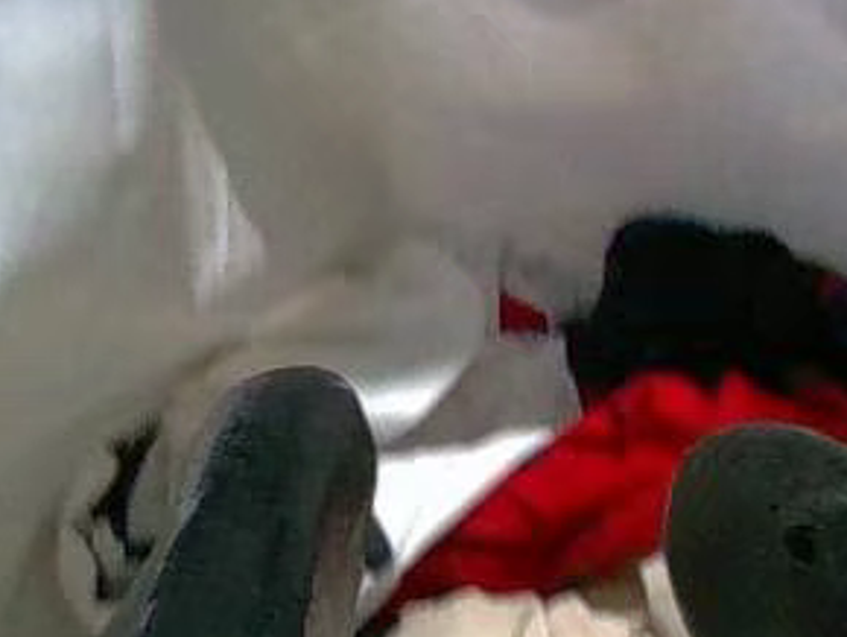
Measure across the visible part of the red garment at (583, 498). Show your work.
Actual size ≈ 14.5 cm
Opposite edges: (390, 609), (770, 392)
Apparent size = √((770 − 390)² + (609 − 392)²) = 438 px
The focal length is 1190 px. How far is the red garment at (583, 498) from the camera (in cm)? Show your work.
Distance = focal length × actual size ÷ apparent size = 1190 × 14.5 ÷ 438 = 39.4 cm
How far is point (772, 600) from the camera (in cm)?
7.8
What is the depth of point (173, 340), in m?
0.339
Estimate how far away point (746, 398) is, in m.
0.369
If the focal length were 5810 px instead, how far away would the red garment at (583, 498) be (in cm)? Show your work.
Distance = focal length × actual size ÷ apparent size = 5810 × 14.5 ÷ 438 = 192.3 cm
